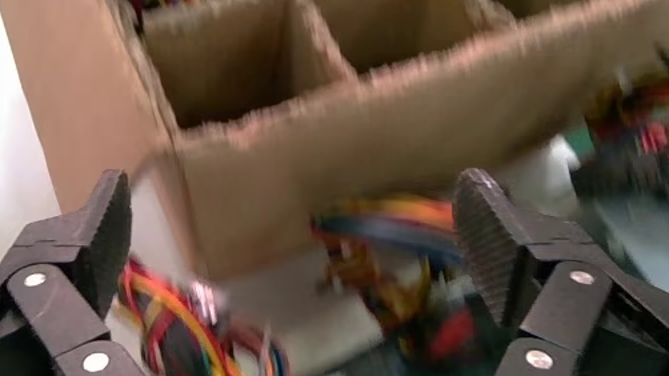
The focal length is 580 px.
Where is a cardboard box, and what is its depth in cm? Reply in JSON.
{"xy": [345, 80], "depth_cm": 30.3}
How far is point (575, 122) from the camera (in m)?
0.41
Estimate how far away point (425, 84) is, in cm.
29.3
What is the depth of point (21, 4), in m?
0.39
